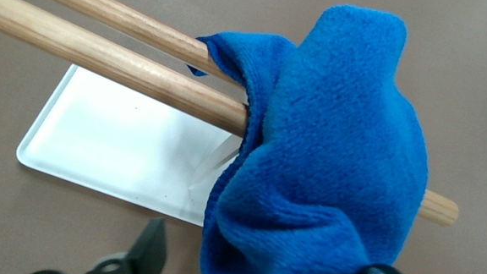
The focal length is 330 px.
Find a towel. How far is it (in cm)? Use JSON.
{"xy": [318, 199], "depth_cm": 10.6}
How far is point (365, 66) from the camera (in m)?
0.109
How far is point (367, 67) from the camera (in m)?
0.109
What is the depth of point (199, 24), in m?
0.320
